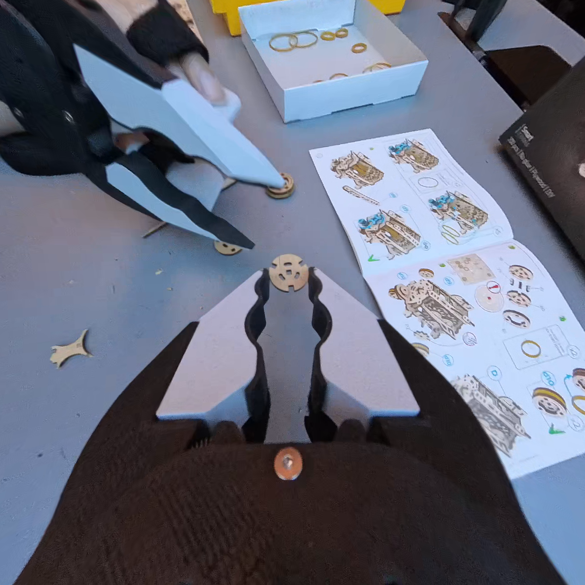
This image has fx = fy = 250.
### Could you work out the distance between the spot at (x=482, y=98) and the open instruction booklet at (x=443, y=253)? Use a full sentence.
The real-world distance between the spot at (x=482, y=98) and the open instruction booklet at (x=443, y=253) is approximately 241 mm.

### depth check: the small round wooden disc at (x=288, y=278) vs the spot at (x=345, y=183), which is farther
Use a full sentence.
Looking at the small round wooden disc at (x=288, y=278) and the spot at (x=345, y=183), the one further back is the spot at (x=345, y=183).

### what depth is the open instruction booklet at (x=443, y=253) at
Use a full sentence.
From where the picture was taken, the open instruction booklet at (x=443, y=253) is about 205 mm away.

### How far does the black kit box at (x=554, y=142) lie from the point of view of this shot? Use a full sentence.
The distance between the lens and the black kit box at (x=554, y=142) is 212 mm.

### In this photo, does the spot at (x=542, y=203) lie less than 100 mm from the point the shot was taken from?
no

